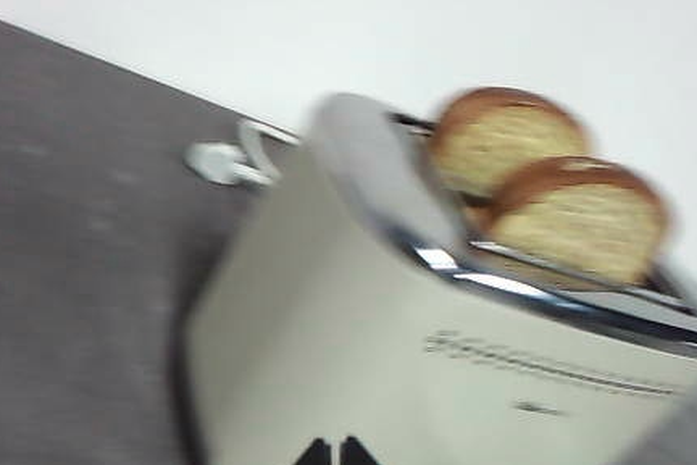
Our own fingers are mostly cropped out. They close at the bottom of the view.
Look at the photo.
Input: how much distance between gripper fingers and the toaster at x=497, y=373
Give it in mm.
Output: Roughly 210mm
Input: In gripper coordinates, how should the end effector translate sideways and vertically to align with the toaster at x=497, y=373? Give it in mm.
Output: Right: 69mm, down: 79mm
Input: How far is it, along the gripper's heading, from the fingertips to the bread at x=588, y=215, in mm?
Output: Roughly 208mm
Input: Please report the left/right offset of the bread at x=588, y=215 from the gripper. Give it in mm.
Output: Right: 110mm
